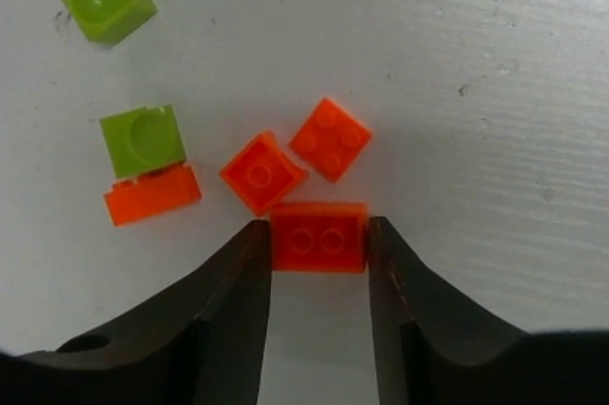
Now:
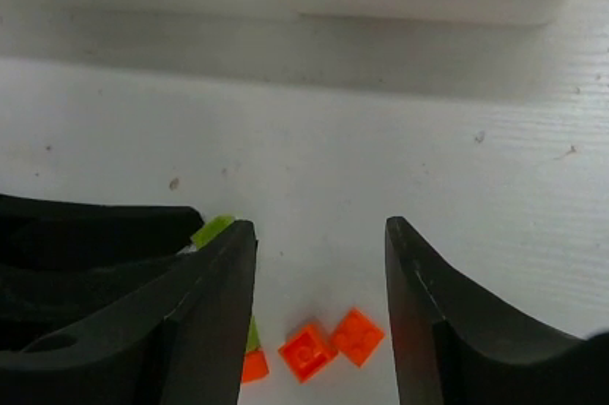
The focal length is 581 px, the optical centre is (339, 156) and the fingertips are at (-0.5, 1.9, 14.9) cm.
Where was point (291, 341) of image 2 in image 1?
[238, 158]
